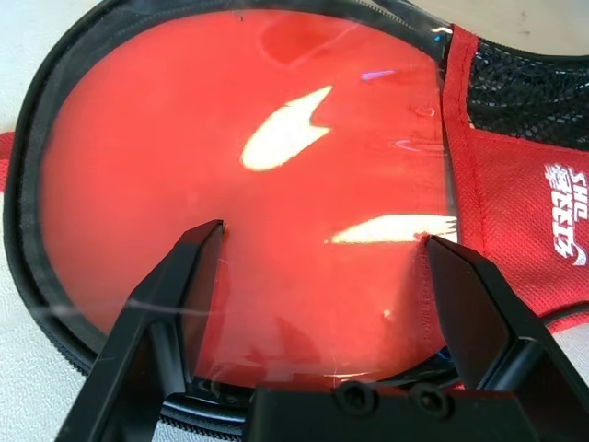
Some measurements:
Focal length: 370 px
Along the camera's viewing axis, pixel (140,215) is 13.3 cm out.
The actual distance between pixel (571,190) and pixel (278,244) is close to 11.8 cm.
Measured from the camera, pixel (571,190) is 14.3 cm away.
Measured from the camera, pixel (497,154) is 14.5 cm away.
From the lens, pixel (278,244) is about 13.0 cm away.
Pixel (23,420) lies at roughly 12.7 cm from the camera.
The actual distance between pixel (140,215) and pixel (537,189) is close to 15.3 cm.
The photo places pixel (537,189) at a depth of 14.2 cm.
